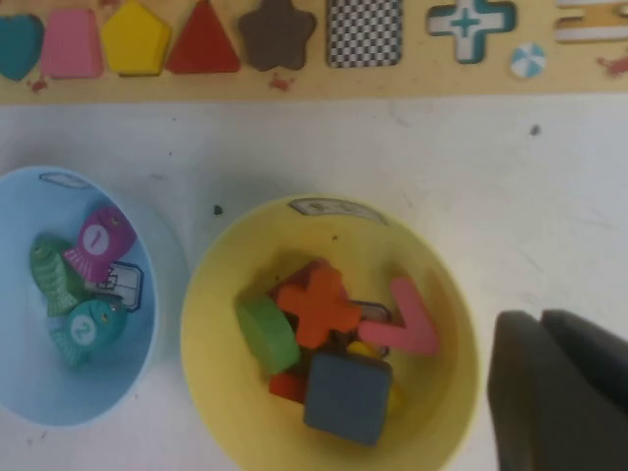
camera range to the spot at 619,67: 23.5 cm
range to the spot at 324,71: 27.6 cm
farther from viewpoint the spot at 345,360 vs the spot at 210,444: the spot at 210,444
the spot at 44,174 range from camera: 27.7 cm
